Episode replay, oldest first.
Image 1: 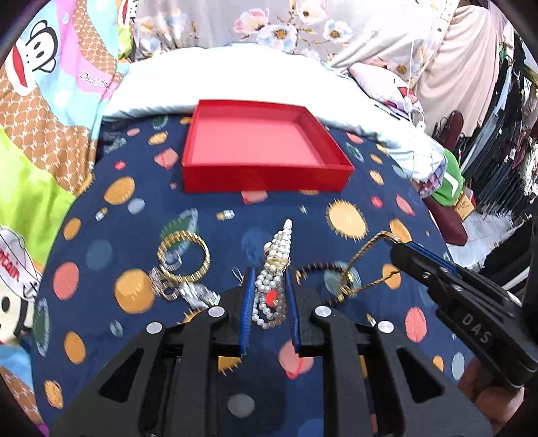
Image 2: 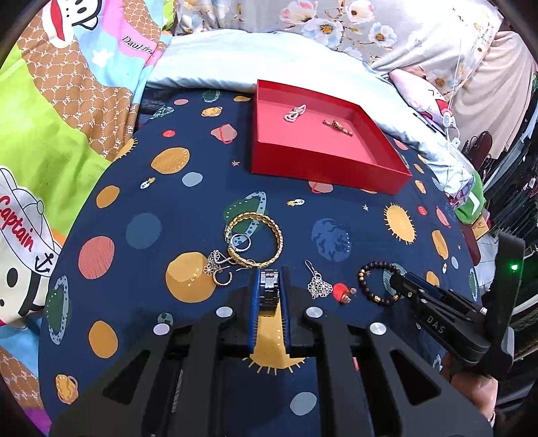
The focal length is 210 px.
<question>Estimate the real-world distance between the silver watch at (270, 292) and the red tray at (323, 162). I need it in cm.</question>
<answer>roughly 18.0 cm</answer>
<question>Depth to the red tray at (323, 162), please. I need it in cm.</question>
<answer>It's 23.8 cm away.</answer>
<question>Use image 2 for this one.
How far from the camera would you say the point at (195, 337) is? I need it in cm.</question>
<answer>Around 6.2 cm.</answer>
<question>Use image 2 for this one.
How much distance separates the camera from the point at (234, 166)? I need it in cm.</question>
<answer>The depth is 25.5 cm.</answer>
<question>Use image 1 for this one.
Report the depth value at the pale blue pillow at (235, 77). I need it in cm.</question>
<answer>Close to 53.1 cm.</answer>
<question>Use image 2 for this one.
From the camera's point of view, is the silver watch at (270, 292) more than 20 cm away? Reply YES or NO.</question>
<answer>NO</answer>
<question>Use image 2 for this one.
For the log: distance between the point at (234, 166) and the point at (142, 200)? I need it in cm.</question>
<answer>It comes to 12.3 cm.</answer>
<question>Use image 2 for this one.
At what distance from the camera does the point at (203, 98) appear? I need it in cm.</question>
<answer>Close to 35.8 cm.</answer>
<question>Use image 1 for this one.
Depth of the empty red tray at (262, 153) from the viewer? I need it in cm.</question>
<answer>Its depth is about 34.9 cm.</answer>
